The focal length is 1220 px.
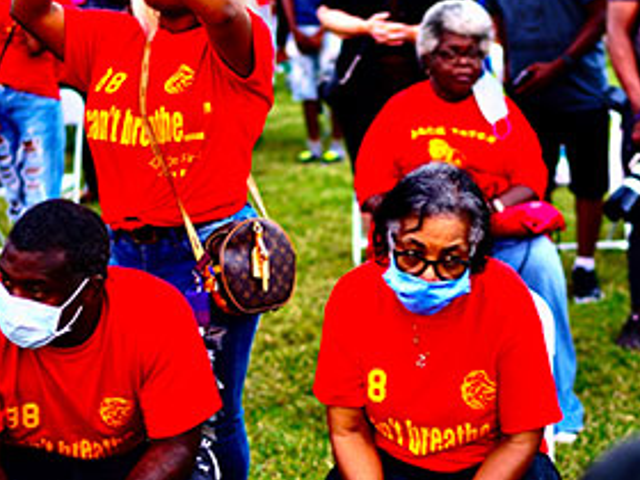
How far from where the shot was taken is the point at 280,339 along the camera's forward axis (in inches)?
266

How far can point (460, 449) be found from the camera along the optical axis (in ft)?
10.8

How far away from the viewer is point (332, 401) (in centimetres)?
332

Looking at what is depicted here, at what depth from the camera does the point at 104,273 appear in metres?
3.27

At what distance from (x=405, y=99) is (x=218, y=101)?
5.40 feet

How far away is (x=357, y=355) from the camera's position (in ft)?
10.9

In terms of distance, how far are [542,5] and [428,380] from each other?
392 centimetres

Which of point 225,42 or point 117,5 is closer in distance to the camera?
point 225,42

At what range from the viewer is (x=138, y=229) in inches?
148

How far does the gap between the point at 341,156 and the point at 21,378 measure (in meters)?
8.33

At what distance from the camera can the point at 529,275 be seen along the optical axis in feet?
16.4

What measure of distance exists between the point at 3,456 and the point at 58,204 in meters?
0.73

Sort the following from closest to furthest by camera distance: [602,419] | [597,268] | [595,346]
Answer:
1. [602,419]
2. [595,346]
3. [597,268]

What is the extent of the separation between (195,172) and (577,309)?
391 cm

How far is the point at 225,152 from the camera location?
3.73 metres

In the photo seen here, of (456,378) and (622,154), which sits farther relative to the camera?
(622,154)

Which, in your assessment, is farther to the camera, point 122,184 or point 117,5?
point 117,5

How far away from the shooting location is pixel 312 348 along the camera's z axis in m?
6.62

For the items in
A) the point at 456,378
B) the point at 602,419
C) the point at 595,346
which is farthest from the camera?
the point at 595,346

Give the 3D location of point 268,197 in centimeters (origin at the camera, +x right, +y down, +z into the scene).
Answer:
(-42, -34, 1002)

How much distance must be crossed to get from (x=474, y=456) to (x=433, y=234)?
626 millimetres

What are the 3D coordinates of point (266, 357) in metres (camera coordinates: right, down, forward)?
(-0.29, 0.63, 6.52)

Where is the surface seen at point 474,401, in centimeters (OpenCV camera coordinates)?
(41, 43, 325)
